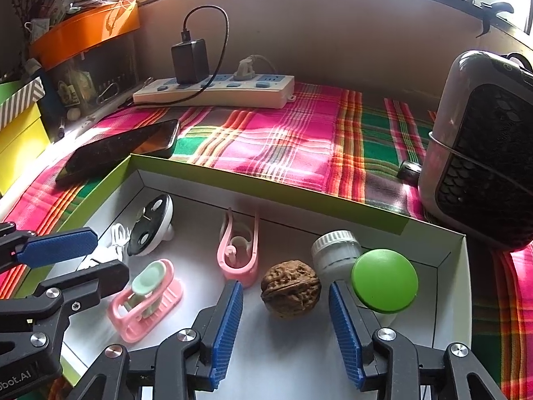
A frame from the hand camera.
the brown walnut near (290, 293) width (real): 2.9 cm
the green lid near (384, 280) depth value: 10.6 cm
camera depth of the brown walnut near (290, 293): 11.3 cm
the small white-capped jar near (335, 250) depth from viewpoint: 12.3 cm
